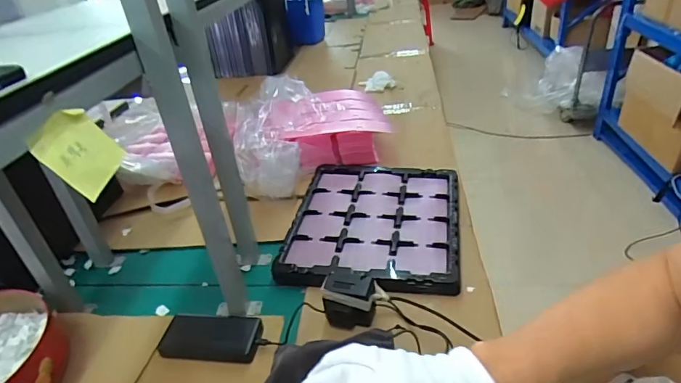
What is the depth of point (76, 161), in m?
0.406
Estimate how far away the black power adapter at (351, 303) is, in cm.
69.8
